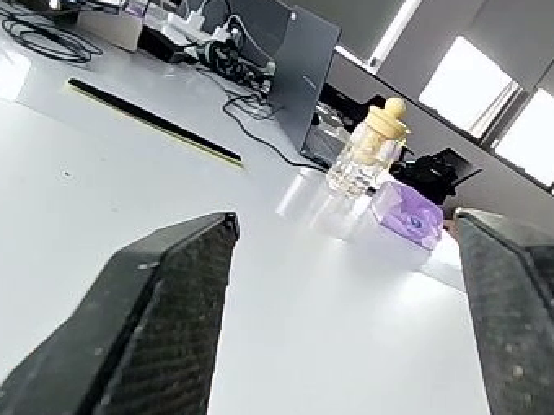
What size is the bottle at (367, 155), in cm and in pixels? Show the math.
Physical size ≈ 18.1 cm
Edge pixels: (345, 193), (401, 99)
Size in the image = √((401 − 345)² + (193 − 99)²) = 109 px
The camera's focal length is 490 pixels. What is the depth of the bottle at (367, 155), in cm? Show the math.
Depth = focal length × physical size / size in the image = 490 × 18.1 / 109 = 81.4 cm
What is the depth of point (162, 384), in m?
0.066
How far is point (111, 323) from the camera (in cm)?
6.1
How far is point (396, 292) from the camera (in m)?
0.581
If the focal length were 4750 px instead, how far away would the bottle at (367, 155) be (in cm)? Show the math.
Depth = focal length × physical size / size in the image = 4750 × 18.1 / 109 = 788.8 cm
